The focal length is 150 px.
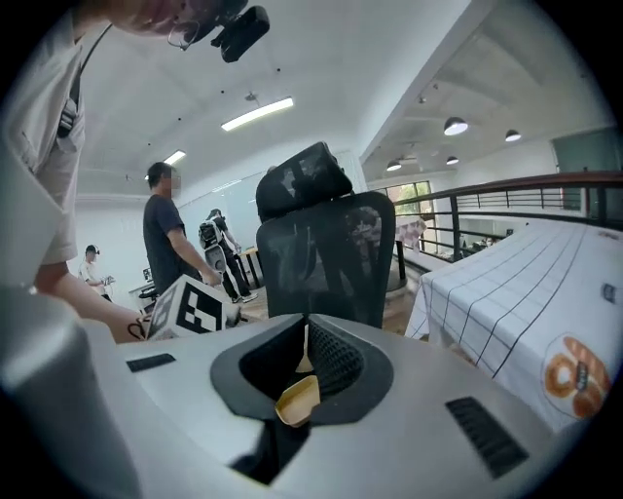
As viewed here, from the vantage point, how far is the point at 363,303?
361 mm

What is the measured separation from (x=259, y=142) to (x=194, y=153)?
1.783 m

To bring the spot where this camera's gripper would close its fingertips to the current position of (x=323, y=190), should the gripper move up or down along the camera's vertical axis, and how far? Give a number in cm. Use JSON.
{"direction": "up", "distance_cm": 21.7}

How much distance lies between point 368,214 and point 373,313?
0.831ft

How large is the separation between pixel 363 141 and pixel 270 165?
2097 millimetres

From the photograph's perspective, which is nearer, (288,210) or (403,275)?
(288,210)

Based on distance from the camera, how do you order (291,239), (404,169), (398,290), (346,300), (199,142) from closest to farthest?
(346,300)
(291,239)
(398,290)
(199,142)
(404,169)

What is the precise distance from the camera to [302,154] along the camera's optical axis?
425mm

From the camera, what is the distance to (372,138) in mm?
2140

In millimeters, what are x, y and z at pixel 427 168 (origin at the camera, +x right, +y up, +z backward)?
(4339, 2799, -4085)

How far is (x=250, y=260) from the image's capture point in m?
3.130

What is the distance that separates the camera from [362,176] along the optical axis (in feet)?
9.907

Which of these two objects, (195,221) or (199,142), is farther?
(195,221)

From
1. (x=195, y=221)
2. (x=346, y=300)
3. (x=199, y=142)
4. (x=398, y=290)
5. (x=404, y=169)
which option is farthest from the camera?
(x=404, y=169)

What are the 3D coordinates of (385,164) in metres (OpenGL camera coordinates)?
(2.660, 2.768, -4.300)

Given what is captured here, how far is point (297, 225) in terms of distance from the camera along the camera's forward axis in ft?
1.640

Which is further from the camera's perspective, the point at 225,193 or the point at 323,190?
the point at 225,193

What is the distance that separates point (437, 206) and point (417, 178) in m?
1.455

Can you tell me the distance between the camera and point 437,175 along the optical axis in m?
4.562

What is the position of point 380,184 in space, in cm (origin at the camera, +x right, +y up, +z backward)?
(275.8, 232.2, -505.9)

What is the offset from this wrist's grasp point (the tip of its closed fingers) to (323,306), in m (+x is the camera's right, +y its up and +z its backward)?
(0.056, -0.135, -0.325)

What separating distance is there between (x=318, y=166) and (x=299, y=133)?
3.390 metres

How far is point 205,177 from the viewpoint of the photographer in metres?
3.245

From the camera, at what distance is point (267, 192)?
0.516 meters

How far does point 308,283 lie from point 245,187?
3524mm

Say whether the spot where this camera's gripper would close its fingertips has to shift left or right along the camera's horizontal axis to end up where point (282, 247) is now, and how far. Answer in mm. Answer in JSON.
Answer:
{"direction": "left", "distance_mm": 85}

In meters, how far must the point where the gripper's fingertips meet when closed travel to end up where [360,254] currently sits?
0.301
